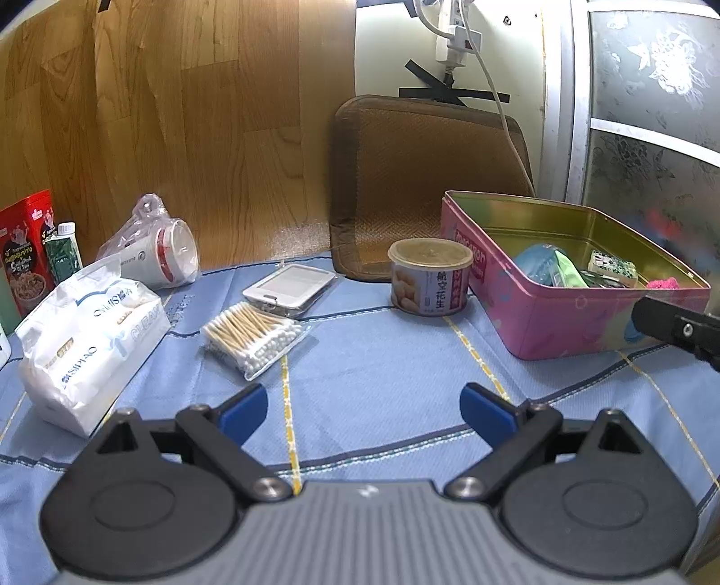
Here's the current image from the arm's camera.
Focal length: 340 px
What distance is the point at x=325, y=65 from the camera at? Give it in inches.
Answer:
Somewhere near 15.9 inches.
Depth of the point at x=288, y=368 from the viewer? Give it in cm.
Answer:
26.1 centimetres from the camera.
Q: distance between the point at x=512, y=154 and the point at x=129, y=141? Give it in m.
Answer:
That's roughly 0.628 metres.
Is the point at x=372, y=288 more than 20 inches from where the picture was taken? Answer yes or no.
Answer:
no
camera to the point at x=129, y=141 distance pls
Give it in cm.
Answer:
Close to 36.3 centimetres.
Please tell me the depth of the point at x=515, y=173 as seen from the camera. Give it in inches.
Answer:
The camera is 20.3 inches from the point at x=515, y=173.
